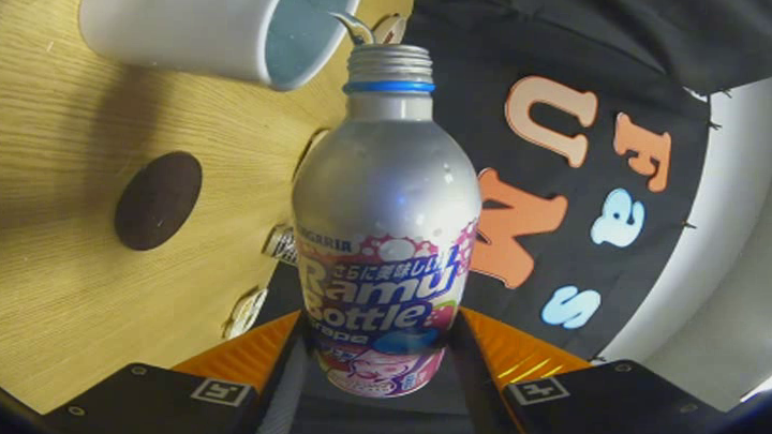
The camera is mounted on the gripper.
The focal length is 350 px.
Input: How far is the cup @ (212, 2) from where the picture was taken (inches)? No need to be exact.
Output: Approximately 4 inches
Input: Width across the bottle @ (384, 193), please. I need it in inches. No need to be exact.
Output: Approximately 2 inches
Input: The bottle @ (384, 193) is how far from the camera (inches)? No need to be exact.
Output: Approximately 4 inches
